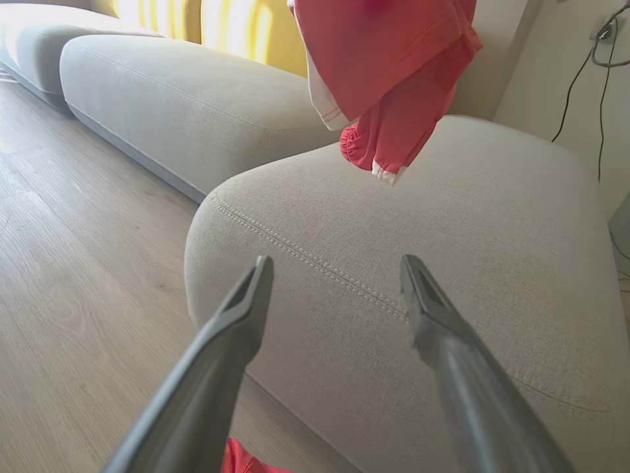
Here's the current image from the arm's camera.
Input: I need to know: is the seat at (x=452, y=230) over 8 inches from the camera?
Output: yes
Input: Looking at this photo, what's the depth of the point at (x=80, y=70)?
Output: about 45.2 inches
Input: How far away does the point at (x=541, y=292) sit from the point where this was shot?
Output: about 12.5 inches
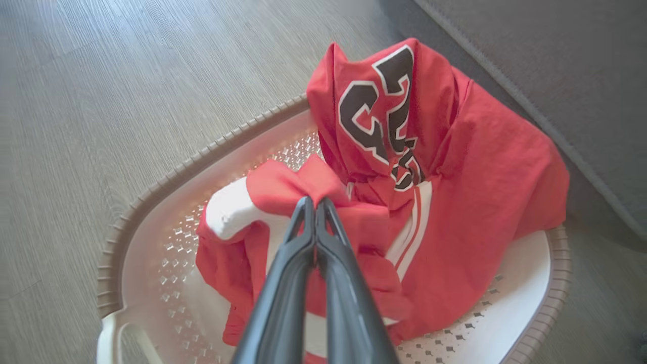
Input: I need to know: is the clothing at (x=455, y=201) over 20 inches from the camera?
Output: no
Input: Looking at this photo, what's the depth of the floor at (x=101, y=76)?
Output: about 14.3 inches
Input: How far away does the point at (x=393, y=183) sit from the point where this was shot?
Output: about 8.1 inches
